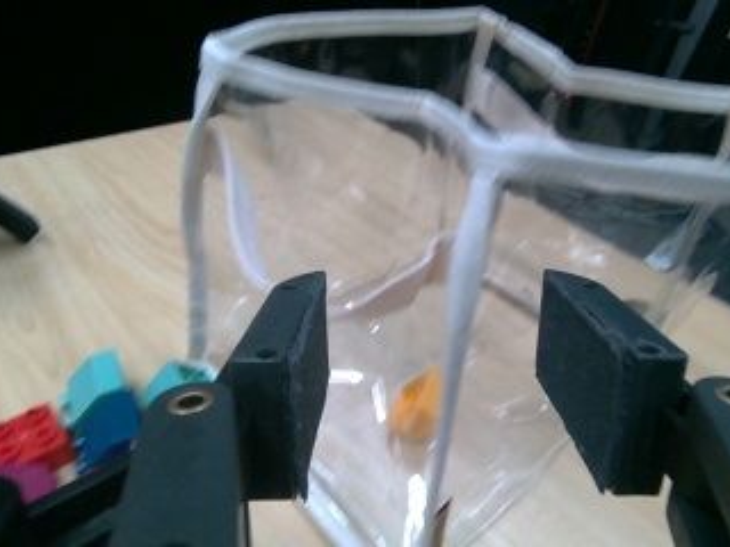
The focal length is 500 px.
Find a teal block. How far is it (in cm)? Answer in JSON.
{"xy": [96, 381], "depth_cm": 27.4}
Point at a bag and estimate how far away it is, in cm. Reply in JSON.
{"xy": [560, 178], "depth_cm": 14.7}
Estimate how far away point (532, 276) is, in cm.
44.8
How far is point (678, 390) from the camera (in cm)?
7.0
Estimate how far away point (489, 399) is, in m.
0.338
